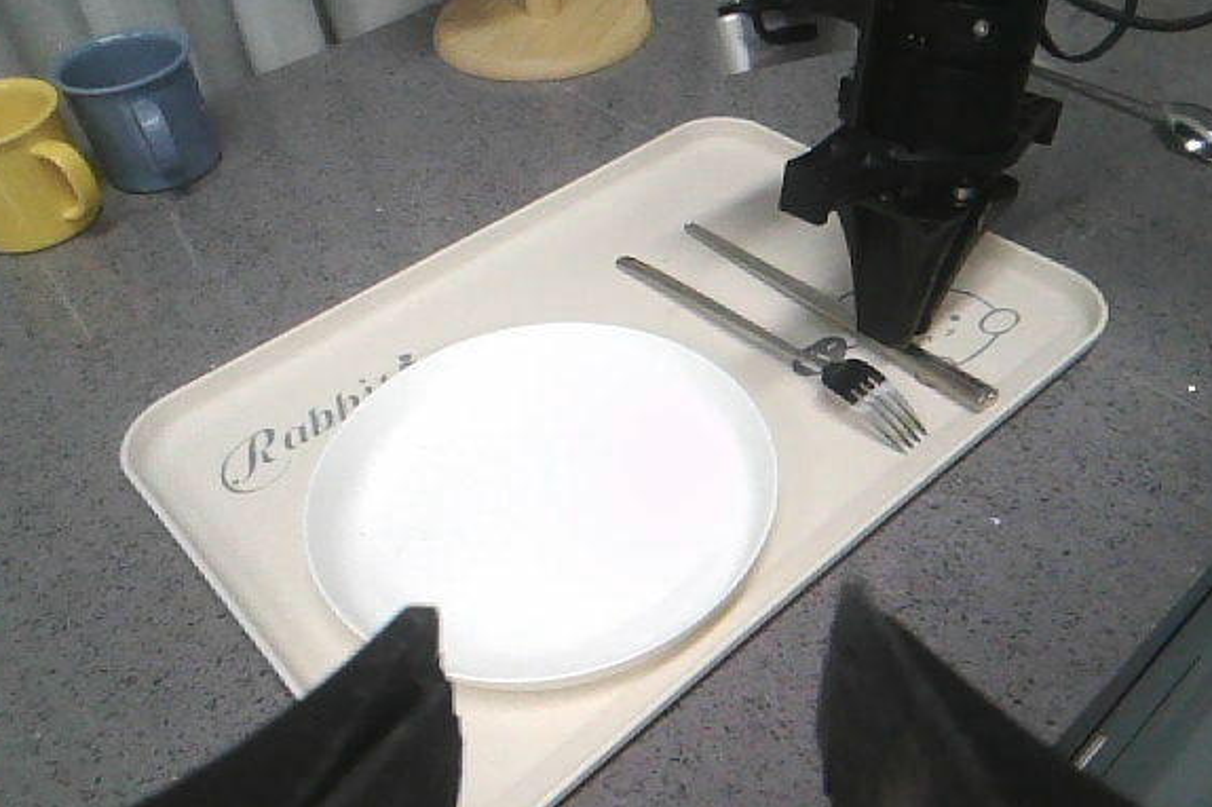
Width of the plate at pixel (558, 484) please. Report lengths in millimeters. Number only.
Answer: 180
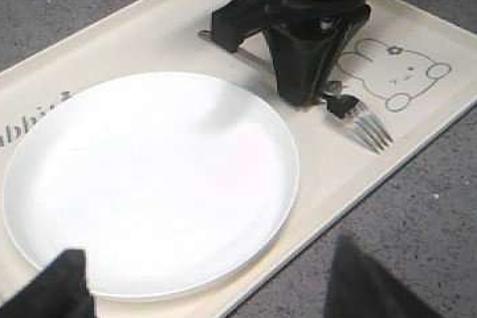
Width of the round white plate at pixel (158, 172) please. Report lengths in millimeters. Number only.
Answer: 180
